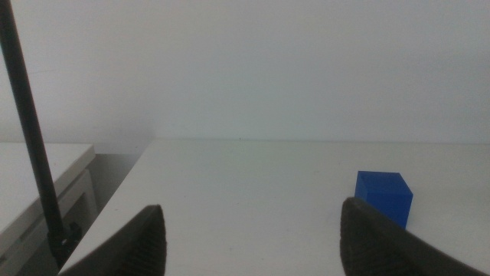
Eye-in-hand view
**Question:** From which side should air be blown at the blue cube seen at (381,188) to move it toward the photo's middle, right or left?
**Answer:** right

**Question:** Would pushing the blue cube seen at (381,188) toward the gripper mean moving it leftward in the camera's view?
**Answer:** yes

